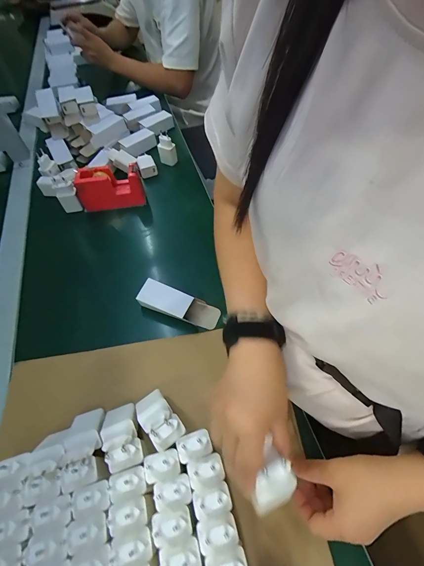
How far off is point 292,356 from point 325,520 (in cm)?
15.1

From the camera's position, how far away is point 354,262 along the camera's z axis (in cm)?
16.7

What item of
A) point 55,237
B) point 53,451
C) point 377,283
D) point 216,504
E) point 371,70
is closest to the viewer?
point 371,70

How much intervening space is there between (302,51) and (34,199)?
2.211 ft

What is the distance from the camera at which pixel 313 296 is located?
0.199 meters

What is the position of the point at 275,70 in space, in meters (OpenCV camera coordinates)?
(0.036, -0.122, 0.162)

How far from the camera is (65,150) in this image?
31.06 inches

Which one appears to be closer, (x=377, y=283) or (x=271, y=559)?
(x=377, y=283)

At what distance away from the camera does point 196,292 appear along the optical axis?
0.800 metres

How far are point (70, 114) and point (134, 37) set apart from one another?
68.1cm

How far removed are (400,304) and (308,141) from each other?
0.102 m

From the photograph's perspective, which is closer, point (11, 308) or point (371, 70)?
point (371, 70)

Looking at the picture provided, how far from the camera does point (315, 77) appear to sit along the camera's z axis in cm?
15.0

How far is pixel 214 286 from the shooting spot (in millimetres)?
816

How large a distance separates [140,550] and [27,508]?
136 millimetres

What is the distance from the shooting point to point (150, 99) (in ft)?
2.773

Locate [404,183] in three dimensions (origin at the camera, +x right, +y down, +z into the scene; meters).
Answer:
(0.091, -0.047, 0.134)

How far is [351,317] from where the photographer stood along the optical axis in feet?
0.580

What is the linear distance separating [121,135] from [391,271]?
0.782 metres

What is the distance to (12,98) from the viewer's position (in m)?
1.008

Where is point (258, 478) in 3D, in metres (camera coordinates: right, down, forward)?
(0.040, 0.168, 0.244)

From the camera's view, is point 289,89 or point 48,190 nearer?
point 289,89

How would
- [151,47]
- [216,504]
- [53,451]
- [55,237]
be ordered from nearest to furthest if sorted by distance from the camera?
[216,504] → [53,451] → [55,237] → [151,47]
